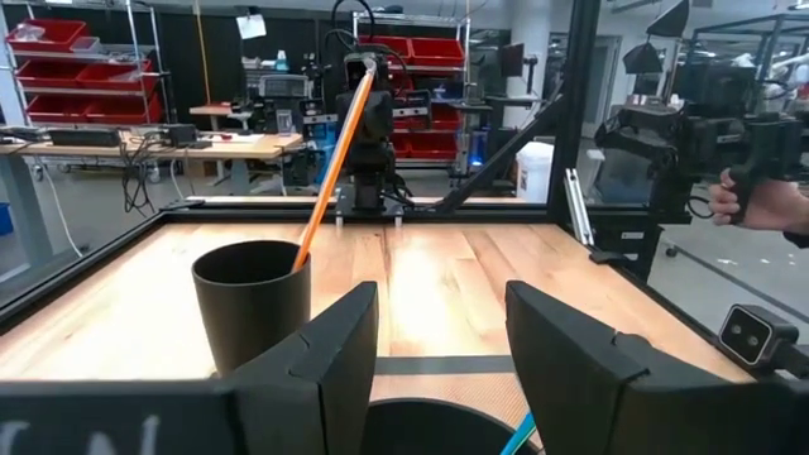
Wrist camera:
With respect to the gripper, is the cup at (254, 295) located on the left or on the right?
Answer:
Left.
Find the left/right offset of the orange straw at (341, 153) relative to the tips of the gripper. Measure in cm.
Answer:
5.7 cm to the left.
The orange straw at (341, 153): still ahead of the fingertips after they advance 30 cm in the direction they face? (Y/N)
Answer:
N.
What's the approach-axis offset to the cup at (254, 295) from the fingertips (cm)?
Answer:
Approximately 12.5 cm.
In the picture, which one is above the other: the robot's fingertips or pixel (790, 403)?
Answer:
The robot's fingertips.
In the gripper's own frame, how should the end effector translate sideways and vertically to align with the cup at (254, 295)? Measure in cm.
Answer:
10.4 cm to the left / 6.6 cm down.
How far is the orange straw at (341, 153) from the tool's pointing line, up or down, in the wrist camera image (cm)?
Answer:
0.9 cm up.
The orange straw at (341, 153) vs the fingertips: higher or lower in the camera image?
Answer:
Higher.
